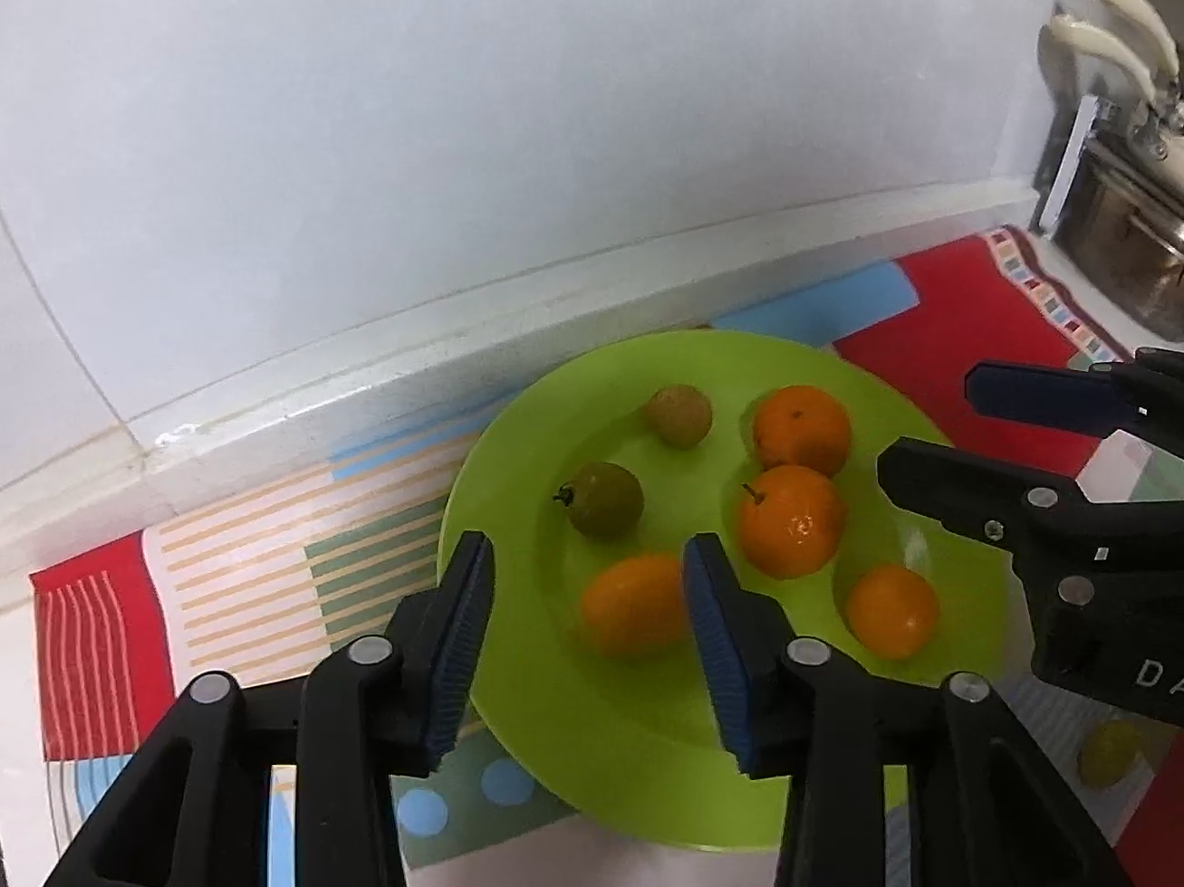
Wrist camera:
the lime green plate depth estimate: 8.1 inches
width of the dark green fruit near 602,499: 1.1 inches
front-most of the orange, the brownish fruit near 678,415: The orange
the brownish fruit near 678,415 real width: 1.1 inches
